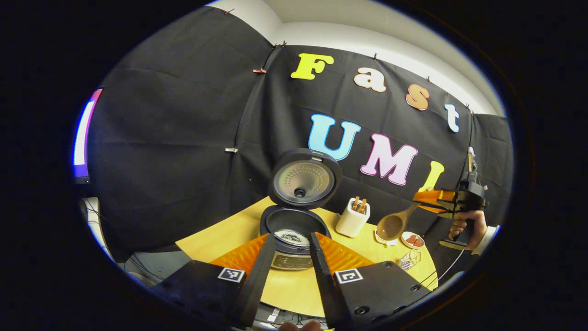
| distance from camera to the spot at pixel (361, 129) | 33.6 inches |
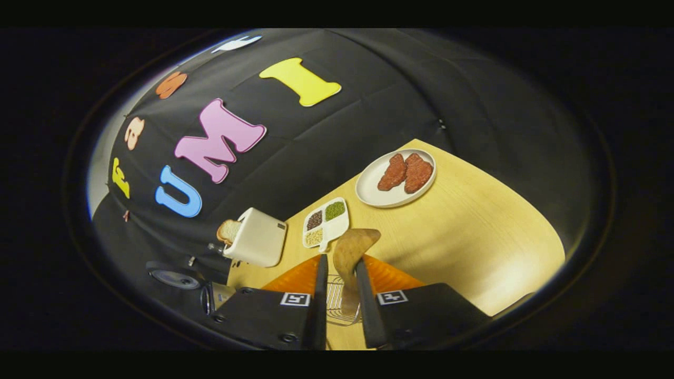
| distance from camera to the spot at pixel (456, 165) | 8.9 inches |
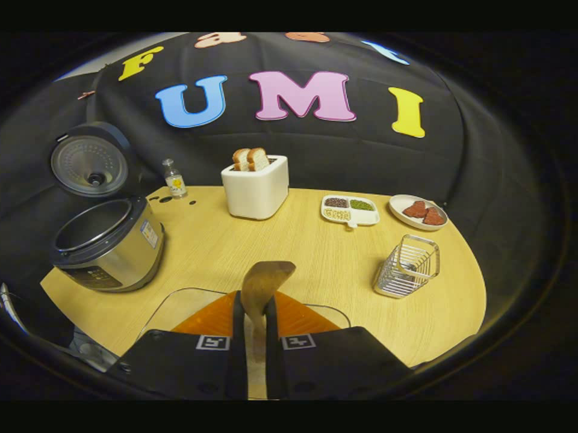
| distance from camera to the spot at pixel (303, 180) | 28.2 inches |
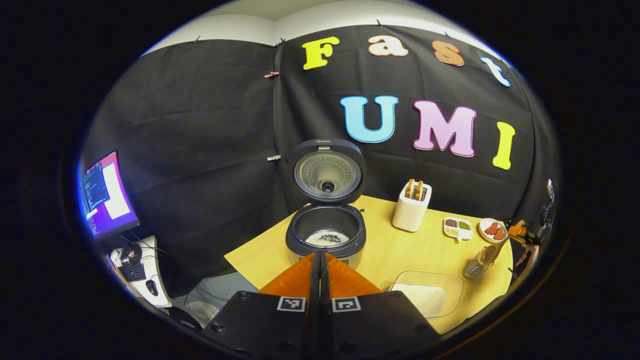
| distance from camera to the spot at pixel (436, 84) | 19.9 inches |
